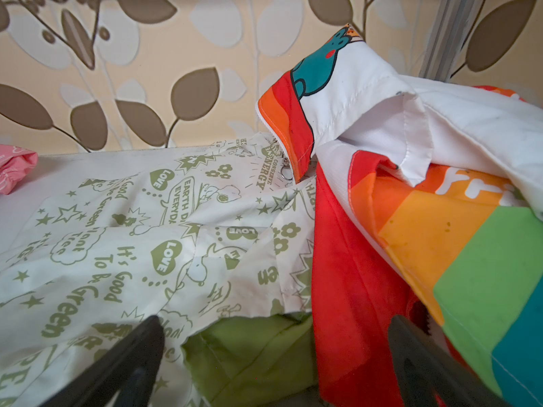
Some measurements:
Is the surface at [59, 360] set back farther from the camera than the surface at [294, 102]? no
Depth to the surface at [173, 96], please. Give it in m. 0.416
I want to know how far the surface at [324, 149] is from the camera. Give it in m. 0.184
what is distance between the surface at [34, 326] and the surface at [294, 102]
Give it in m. 0.274
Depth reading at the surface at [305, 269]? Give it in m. 0.167
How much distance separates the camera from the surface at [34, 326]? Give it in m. 0.153
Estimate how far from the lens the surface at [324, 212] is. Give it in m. 0.171
